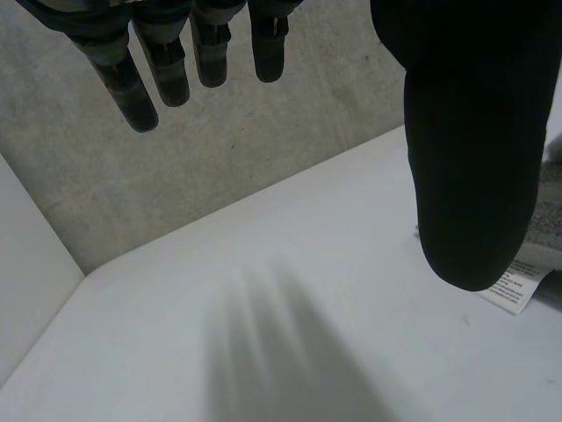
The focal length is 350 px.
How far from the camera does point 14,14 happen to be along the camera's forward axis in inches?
21.03

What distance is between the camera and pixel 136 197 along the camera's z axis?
0.64 meters

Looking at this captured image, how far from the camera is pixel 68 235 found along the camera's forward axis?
0.63 metres

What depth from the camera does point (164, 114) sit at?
2.019 feet

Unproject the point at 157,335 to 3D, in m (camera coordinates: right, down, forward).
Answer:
(-0.121, 0.119, 0.335)

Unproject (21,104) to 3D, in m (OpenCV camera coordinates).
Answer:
(-0.431, -0.182, 0.566)

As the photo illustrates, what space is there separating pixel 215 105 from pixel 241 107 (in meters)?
0.05

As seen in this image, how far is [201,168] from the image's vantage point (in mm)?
654

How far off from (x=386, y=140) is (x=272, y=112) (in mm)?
224

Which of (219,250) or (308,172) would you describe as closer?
(219,250)

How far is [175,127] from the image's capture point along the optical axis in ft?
2.05

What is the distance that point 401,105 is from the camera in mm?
706

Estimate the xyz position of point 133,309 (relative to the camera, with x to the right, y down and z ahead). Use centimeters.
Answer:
(-17.6, 11.4, 40.8)

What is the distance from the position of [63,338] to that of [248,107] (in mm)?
464

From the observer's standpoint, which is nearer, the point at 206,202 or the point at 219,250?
the point at 219,250

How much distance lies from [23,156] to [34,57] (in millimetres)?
165

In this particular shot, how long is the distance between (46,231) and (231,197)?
32.6cm

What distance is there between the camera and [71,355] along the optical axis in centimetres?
36.3

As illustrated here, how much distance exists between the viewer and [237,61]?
0.62 m

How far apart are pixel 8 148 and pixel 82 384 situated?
0.47m
